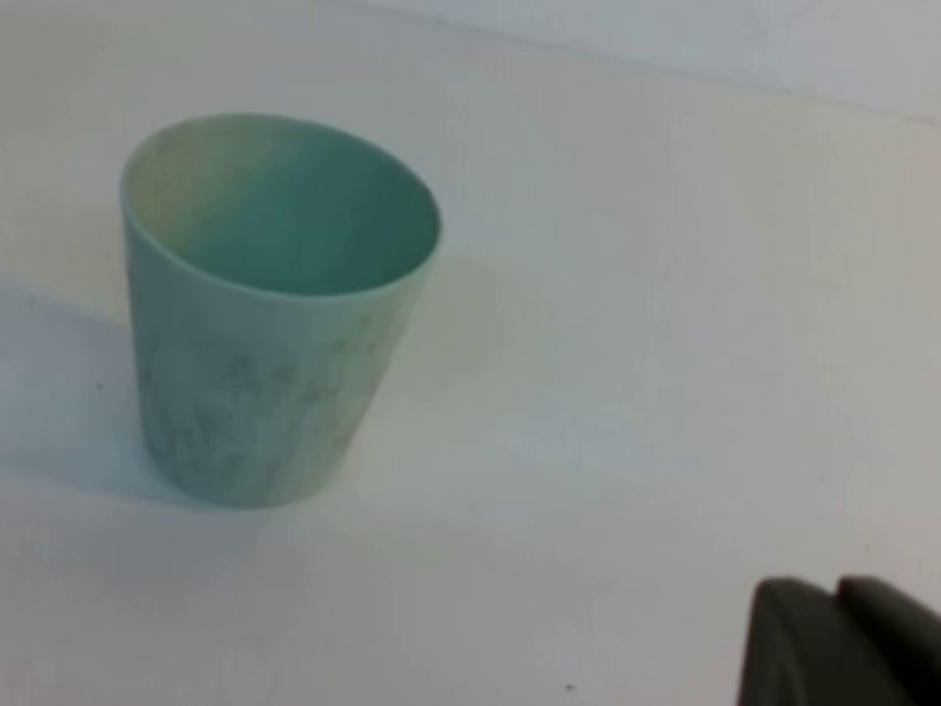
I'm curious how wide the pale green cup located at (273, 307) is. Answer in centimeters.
7.0 cm.
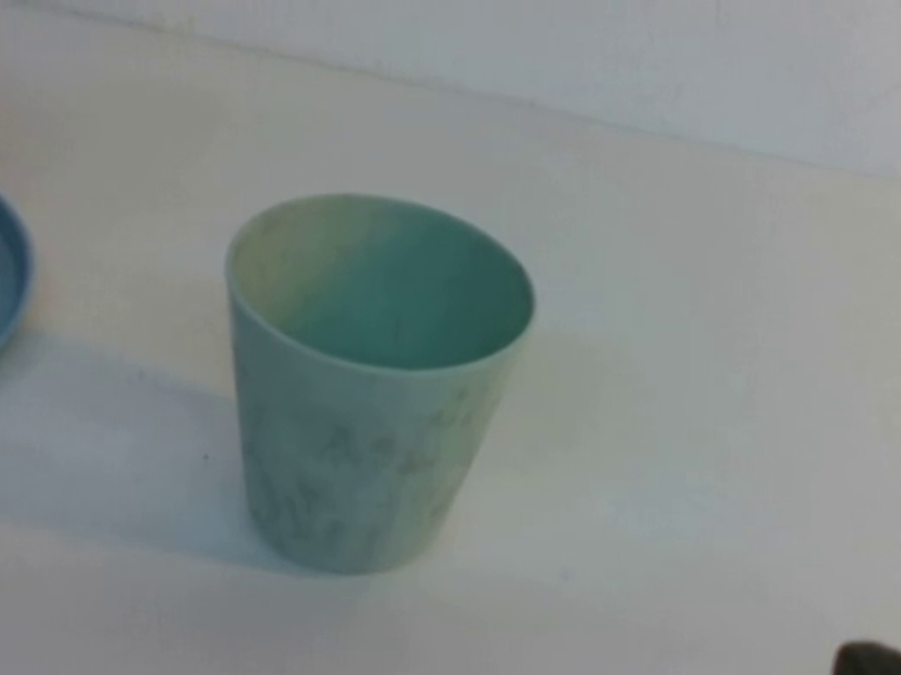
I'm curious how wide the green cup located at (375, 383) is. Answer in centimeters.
7.1 cm.
